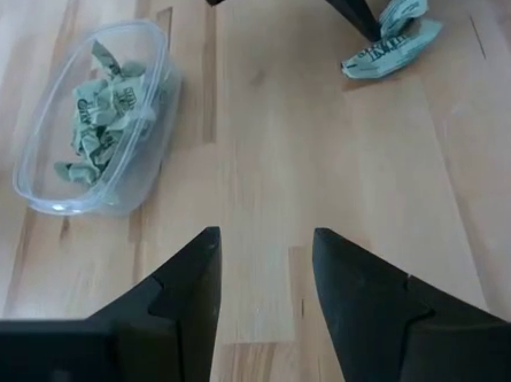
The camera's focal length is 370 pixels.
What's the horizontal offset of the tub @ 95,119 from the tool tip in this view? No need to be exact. left 10 cm
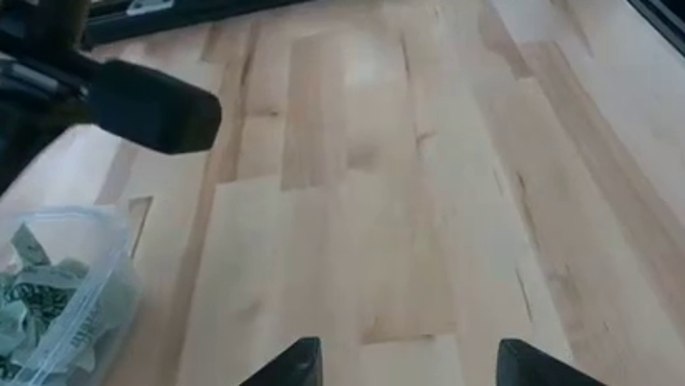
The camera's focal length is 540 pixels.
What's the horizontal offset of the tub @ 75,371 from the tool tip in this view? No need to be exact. left 14 cm
